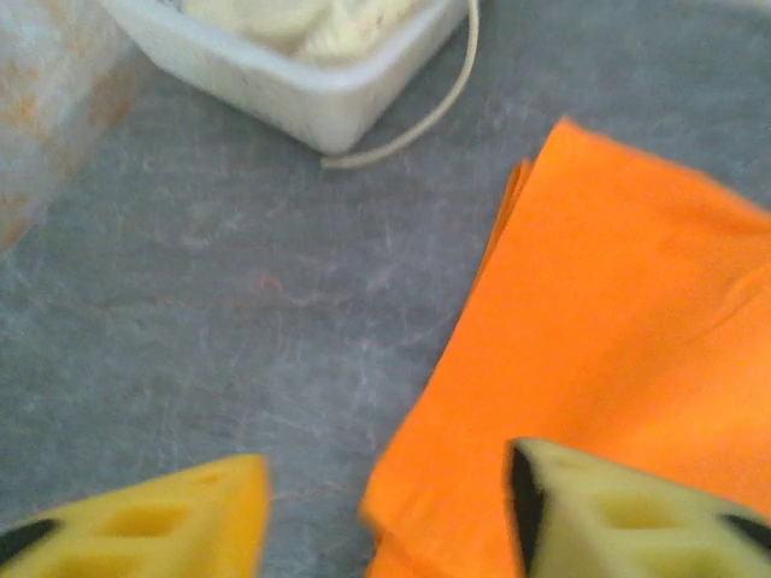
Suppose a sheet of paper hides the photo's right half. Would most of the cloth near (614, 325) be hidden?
yes
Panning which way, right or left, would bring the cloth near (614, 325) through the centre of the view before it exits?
right
